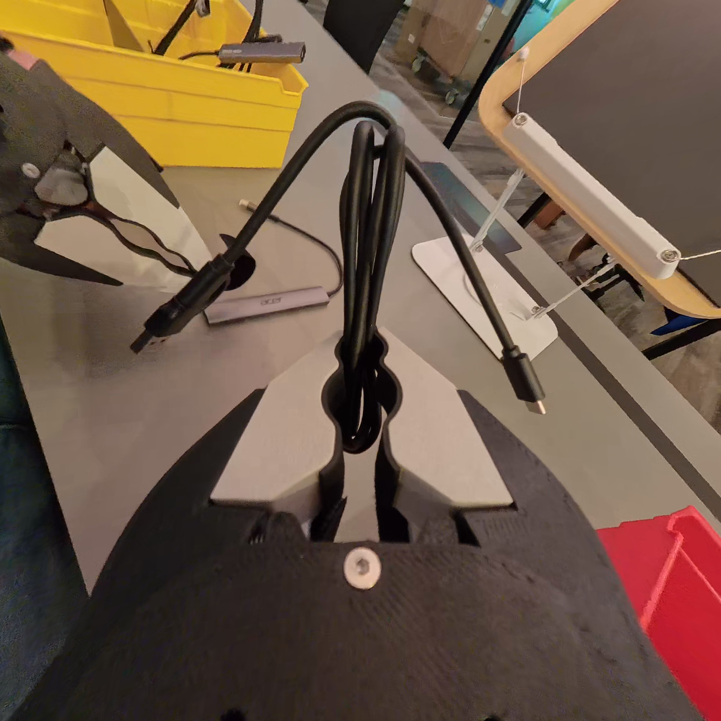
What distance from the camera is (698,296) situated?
0.269m

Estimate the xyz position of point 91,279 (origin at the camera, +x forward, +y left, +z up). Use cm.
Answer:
(17.7, 15.7, 4.8)

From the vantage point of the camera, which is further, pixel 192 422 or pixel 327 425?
pixel 192 422

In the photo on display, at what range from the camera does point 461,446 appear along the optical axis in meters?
0.076

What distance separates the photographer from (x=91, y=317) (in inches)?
9.20

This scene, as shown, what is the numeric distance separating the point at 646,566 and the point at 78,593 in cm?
37.2

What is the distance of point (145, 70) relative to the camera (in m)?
0.260

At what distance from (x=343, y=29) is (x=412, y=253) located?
3.741 ft

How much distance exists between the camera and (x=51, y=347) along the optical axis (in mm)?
214

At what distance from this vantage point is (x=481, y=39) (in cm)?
273.8

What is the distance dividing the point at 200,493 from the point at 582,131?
424 mm

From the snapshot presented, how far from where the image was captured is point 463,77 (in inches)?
117.22

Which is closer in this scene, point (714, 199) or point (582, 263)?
point (714, 199)

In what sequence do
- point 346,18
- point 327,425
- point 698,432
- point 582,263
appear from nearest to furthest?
point 327,425
point 698,432
point 346,18
point 582,263

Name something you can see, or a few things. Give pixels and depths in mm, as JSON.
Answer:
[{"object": "table", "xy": [428, 331], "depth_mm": 367}, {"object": "stiff plug", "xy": [183, 300], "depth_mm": 147}, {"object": "light hub", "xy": [269, 302], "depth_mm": 292}]

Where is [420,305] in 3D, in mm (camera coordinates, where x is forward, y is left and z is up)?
(385, -77, 70)

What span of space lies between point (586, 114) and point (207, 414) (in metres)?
0.446

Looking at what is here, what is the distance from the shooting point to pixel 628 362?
508 millimetres
